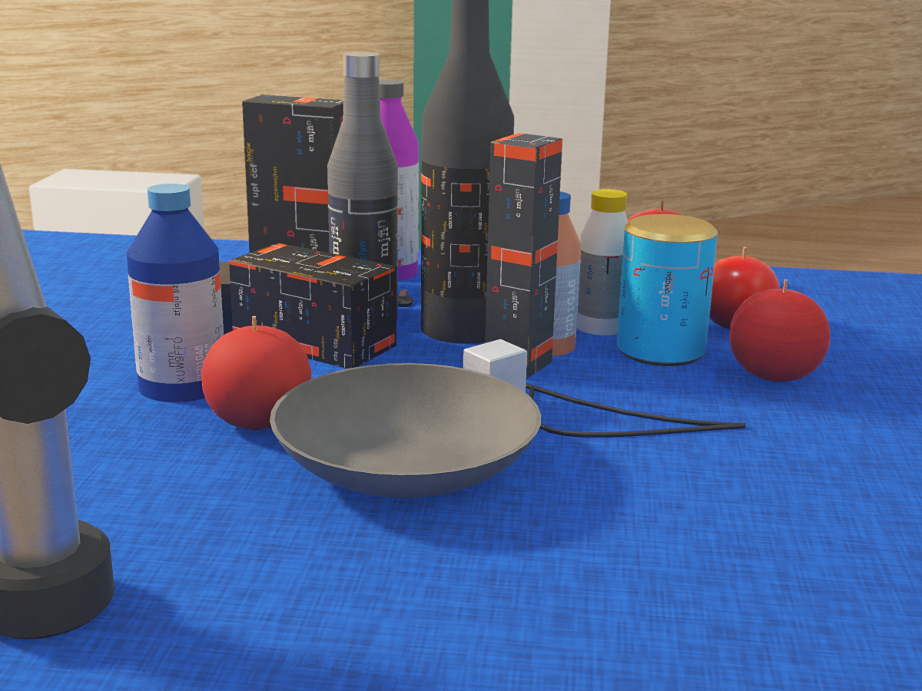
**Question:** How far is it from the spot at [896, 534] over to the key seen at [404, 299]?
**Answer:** The segment joining the spot at [896, 534] and the key seen at [404, 299] has a length of 52.0 centimetres.

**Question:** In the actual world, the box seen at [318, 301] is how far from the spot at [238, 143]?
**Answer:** Between the box seen at [318, 301] and the spot at [238, 143], the distance is 251.1 centimetres.

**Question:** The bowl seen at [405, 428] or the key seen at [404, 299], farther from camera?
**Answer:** Depth comparison of the bowl seen at [405, 428] and the key seen at [404, 299]: the farther is the key.

